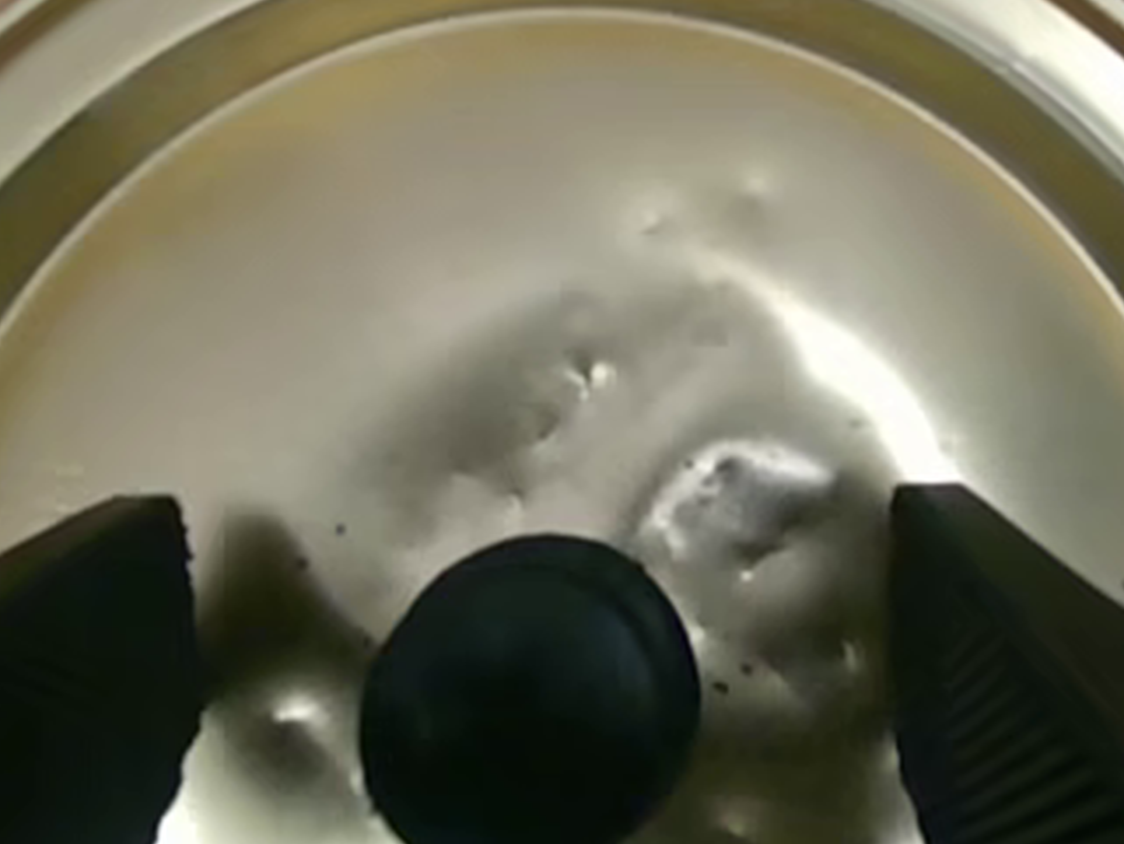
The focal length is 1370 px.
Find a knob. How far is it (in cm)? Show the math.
Location: (530, 709)
Edge pixels: (415, 599), (641, 825)
Size in the image = sqrt((641 - 415)^2 + (825 - 599)^2) = 320 px
True size ≈ 2.4 cm
Distance = focal length * true size / size in the image = 1370 * 2.4 / 320 = 10.3 cm
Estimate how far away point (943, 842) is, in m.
0.108
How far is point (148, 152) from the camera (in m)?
0.139
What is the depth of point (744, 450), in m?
0.128
